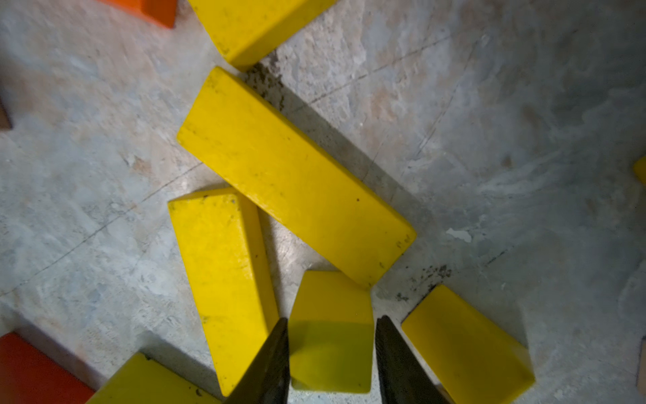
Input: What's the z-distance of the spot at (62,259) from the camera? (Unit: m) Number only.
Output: 0.108
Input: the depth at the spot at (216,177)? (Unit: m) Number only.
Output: 0.097
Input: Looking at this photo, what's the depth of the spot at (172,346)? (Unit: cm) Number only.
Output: 11.8
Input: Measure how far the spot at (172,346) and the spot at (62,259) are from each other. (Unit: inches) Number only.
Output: 2.5
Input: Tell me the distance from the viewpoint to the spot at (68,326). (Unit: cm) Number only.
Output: 11.7
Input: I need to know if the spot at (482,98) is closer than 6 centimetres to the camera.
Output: No.
